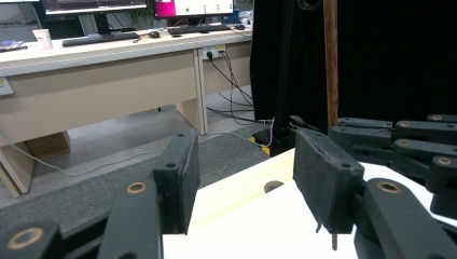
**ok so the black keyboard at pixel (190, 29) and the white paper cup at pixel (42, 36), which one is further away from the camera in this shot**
the black keyboard

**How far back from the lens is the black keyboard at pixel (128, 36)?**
1.513 m

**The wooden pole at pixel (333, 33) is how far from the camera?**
0.144 m

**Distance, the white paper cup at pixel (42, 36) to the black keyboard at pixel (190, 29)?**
0.861 m

